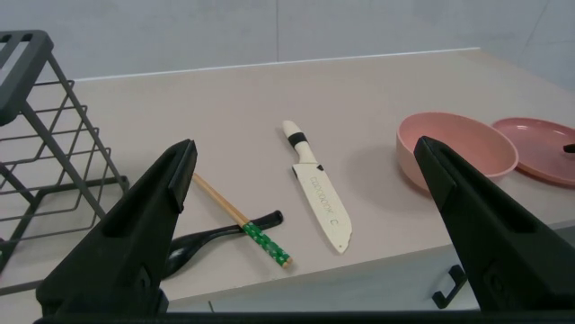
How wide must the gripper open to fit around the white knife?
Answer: 3.9 cm wide.
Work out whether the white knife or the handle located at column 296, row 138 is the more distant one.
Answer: The handle lies farther out.
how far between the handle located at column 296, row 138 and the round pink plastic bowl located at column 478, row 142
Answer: Approximately 27.1 cm.
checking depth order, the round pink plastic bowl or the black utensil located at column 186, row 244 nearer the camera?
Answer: The black utensil, by the look of it.
